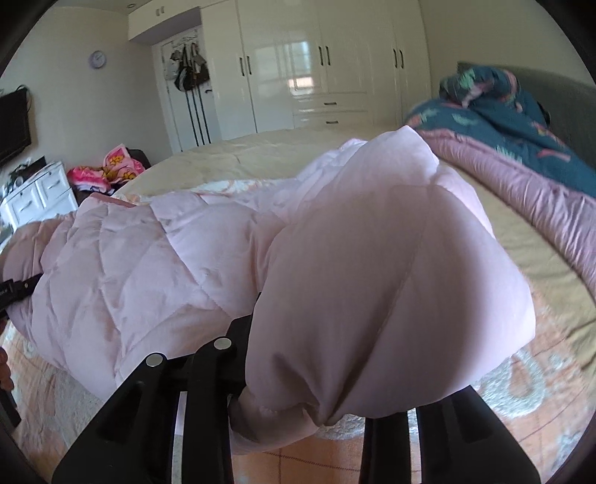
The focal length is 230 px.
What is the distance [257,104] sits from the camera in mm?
2028

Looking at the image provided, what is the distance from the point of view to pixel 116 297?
12.4 cm

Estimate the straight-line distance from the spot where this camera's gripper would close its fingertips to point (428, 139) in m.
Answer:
0.84

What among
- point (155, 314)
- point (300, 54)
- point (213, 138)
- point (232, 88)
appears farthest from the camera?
point (213, 138)

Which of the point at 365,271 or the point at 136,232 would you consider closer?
the point at 365,271

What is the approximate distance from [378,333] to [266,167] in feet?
2.19

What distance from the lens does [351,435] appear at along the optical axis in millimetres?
102

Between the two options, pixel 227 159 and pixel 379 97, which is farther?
pixel 379 97

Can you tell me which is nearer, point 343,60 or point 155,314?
point 155,314

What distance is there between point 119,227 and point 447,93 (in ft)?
4.32

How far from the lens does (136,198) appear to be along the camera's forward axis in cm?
53.2

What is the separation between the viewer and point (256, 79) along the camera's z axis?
6.106 ft

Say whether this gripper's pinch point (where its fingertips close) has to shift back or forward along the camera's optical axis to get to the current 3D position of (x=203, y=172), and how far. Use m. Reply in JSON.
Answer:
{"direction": "forward", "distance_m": 0.604}

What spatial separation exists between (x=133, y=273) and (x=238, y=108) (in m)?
2.45

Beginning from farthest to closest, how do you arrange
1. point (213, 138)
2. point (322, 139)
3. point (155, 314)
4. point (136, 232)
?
point (213, 138)
point (322, 139)
point (136, 232)
point (155, 314)

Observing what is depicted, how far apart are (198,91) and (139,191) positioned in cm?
245.5

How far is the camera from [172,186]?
2.176ft

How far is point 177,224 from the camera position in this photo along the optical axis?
0.18m

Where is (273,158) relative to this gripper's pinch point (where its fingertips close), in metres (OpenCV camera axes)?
(-0.079, -0.336, 0.621)

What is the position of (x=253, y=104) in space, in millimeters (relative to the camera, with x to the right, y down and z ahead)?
(-450, -1457, 2028)

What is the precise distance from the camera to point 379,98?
194.4 centimetres

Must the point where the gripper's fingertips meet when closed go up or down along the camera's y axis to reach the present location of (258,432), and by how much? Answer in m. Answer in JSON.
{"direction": "down", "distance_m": 0.026}

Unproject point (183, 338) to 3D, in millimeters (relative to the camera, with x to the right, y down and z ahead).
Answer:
(-58, 49, 101)

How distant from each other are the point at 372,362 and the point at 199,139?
334.0cm

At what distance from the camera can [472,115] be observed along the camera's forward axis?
575mm

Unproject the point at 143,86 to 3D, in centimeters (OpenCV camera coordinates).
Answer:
(-194.6, -200.8, 188.7)

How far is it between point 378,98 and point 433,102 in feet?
4.82
